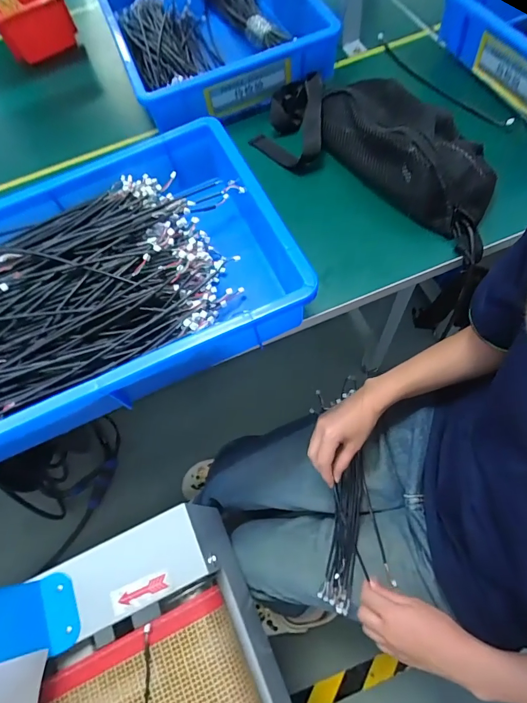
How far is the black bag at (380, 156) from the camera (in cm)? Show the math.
Endpoints: (276, 91), (488, 205)
Actual span ≈ 30.4 cm
Apparent span = sqrt((488 - 276)^2 + (205 - 91)^2) = 241 px
Focal length ≈ 390 px
Depth = focal length * actual span / apparent span = 390 * 30.4 / 241 = 49.2 cm
